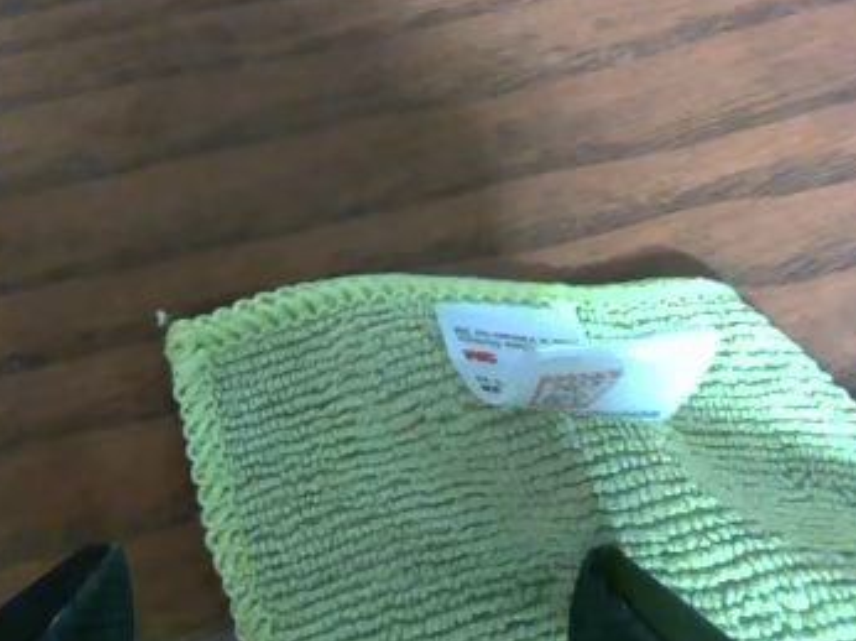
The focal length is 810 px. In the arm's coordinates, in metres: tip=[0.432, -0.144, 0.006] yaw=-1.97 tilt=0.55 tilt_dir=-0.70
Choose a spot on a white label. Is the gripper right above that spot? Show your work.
White label: pixel (528, 362)
Going straight down, the gripper lands at: (331, 579)
Gap right in the image ≈ 0.026 m
Gap up in the image ≈ 0.027 m
Image right, in the arm's axes = (cos(yaw), sin(yaw)) = (cos(-1.97), sin(-1.97)) = (-0.389, -0.921)
Image up, in the arm's axes = (-sin(yaw), cos(yaw)) = (0.921, -0.389)
Move = gap right × image right + gap up × image up = 0.026 × (-0.389, -0.921) + 0.027 × (0.921, -0.389) = (0.015, -0.034) m
Goal = tip + move = (0.432, -0.144) + (0.015, -0.034) = (0.447, -0.178) m
Distance to move = √(0.015² + (-0.034)²) = 0.037 m
Lined up (within 0.02 m)? 0.037 ≥ 0.02, so no
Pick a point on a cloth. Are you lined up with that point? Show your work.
Cloth: pixel (414, 503)
Going straight down, the gripper lands at: (331, 579)
Gap right in the image ≈ 0.011 m
Gap up in the image ≈ 0.009 m
Image right, in the arm's axes = (cos(yaw), sin(yaw)) = (cos(-1.97), sin(-1.97)) = (-0.389, -0.921)
Image up, in the arm's axes = (-sin(yaw), cos(yaw)) = (0.921, -0.389)
Move = gap right × image right + gap up × image up = 0.011 × (-0.389, -0.921) + 0.009 × (0.921, -0.389) = (0.004, -0.014) m
Goal = tip + move = (0.432, -0.144) + (0.004, -0.014) = (0.436, -0.158) m
Distance to move = √(0.004² + (-0.014)²) = 0.015 m
Lined up (within 0.02 m)? 0.015 < 0.02, so yes
